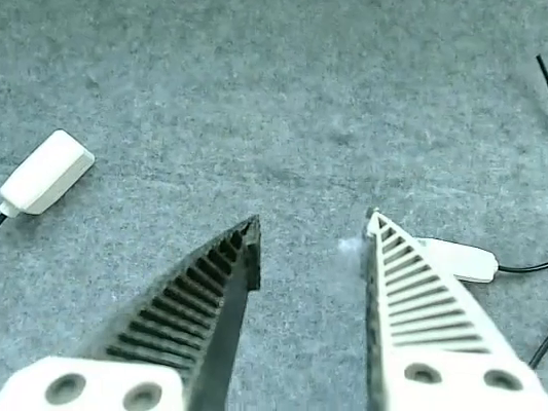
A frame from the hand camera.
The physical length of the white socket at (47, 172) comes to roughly 4.9 cm.
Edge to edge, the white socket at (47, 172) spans 2.8 cm.
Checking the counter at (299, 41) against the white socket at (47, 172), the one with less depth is the white socket.
